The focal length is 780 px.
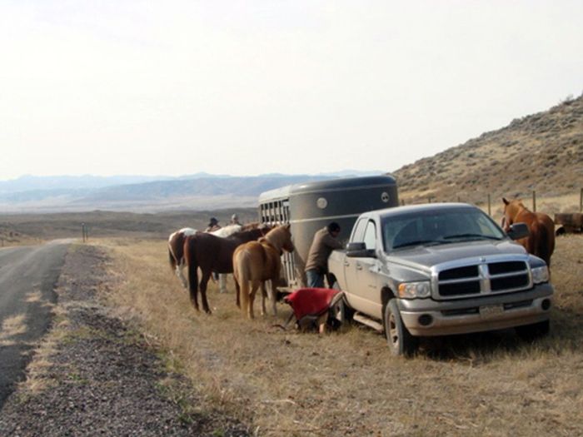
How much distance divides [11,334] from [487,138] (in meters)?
58.1

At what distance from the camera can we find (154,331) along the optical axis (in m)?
11.3

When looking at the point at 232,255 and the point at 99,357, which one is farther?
the point at 232,255

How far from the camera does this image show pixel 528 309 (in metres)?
9.00

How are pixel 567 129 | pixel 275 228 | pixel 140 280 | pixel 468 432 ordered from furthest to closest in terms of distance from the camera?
1. pixel 567 129
2. pixel 140 280
3. pixel 275 228
4. pixel 468 432

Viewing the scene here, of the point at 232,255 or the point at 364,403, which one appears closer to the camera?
the point at 364,403

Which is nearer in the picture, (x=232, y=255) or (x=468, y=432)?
(x=468, y=432)

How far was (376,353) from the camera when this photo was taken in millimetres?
9852

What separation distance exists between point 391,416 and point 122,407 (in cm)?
236

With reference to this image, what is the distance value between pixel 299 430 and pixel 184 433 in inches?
36.9

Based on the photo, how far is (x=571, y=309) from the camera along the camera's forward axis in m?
11.5

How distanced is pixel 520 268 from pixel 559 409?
2522 mm

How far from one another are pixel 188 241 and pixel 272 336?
3.62m

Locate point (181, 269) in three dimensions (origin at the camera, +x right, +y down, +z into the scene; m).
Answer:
(-2.62, 1.21, 18.50)

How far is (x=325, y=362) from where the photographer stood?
9633mm

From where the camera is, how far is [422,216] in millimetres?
10547

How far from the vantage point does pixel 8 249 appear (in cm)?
3878

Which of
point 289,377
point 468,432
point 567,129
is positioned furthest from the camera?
point 567,129

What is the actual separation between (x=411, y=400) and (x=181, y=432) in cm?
246

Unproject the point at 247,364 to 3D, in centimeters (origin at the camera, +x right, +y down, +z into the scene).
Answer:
(-53, 177, 942)

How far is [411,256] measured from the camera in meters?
9.54

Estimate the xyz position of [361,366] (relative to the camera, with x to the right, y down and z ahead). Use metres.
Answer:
(0.84, 1.76, 9.24)

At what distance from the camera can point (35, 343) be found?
9797mm
